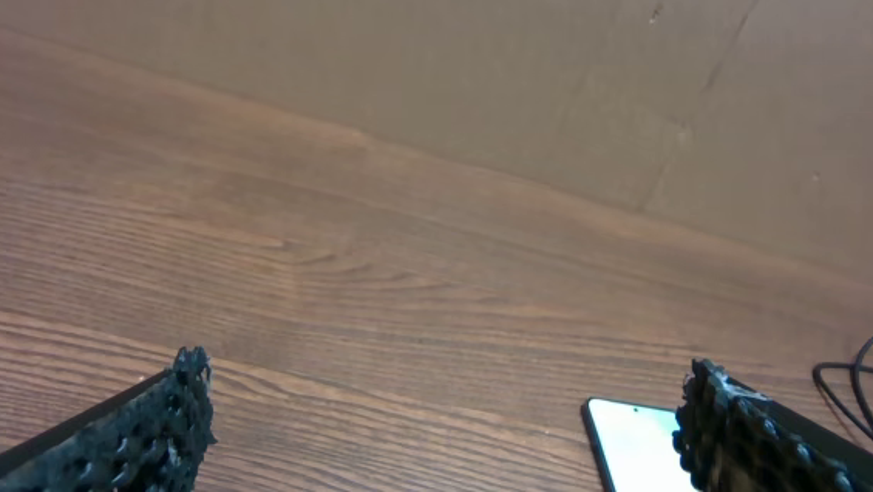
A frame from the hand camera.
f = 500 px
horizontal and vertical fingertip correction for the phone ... right: 114 mm, down: 194 mm
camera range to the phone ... 323 mm
